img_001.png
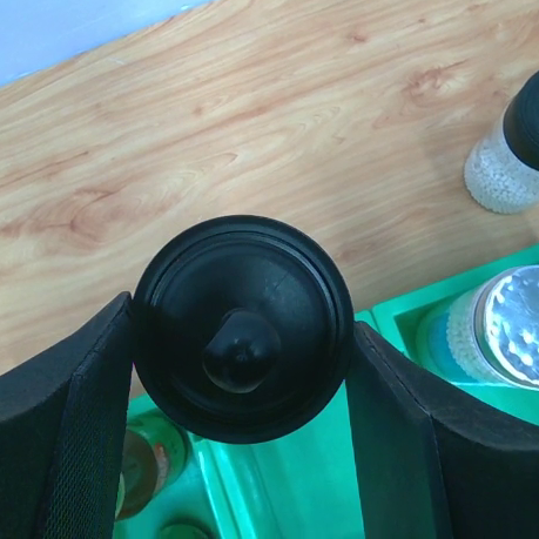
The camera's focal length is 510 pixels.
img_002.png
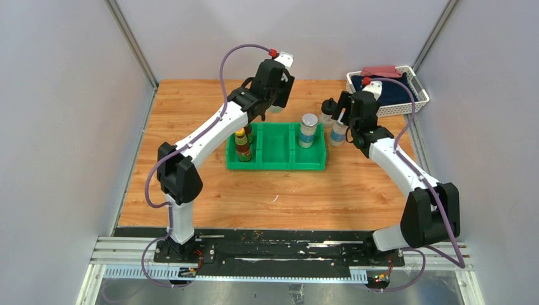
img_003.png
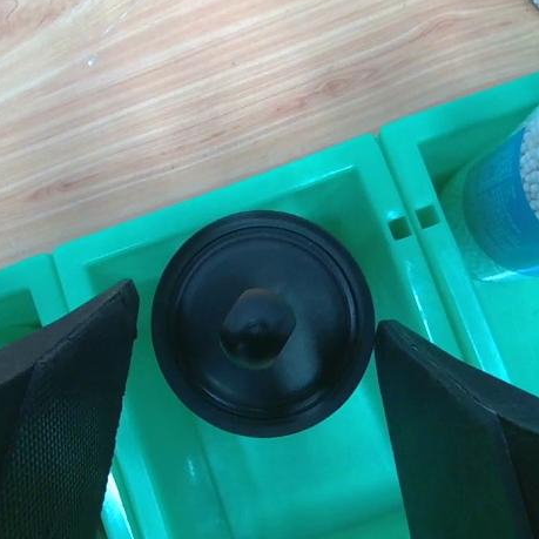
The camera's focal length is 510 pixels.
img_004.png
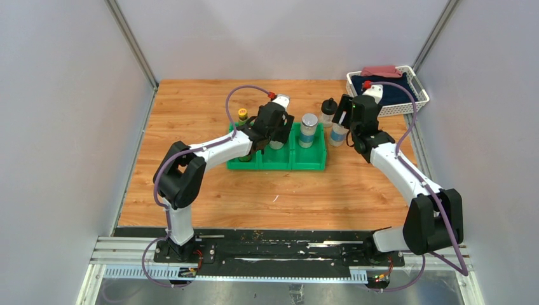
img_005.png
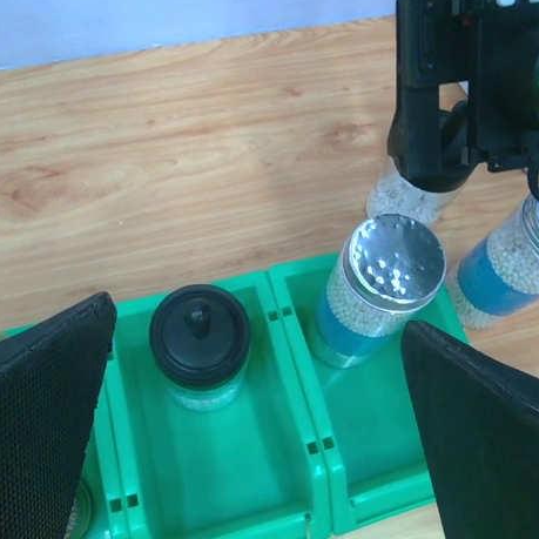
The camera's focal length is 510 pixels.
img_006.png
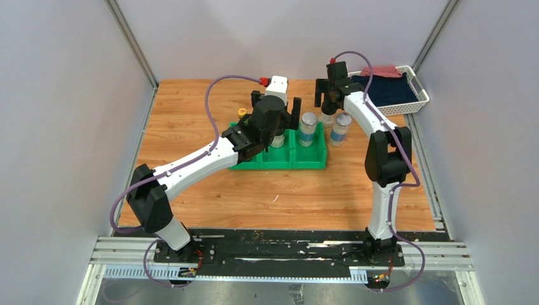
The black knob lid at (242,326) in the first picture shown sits 11.6 cm from the camera.
